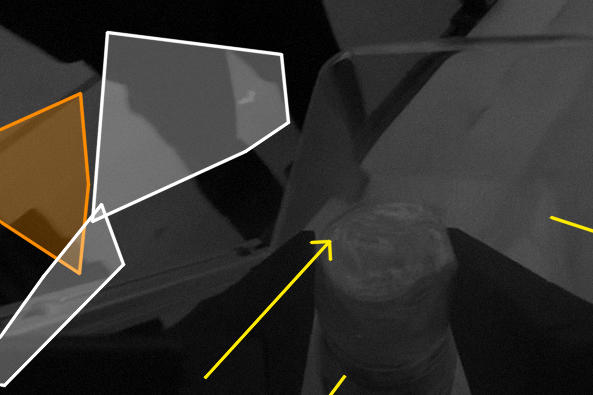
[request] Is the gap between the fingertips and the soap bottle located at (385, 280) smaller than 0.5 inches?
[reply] No.
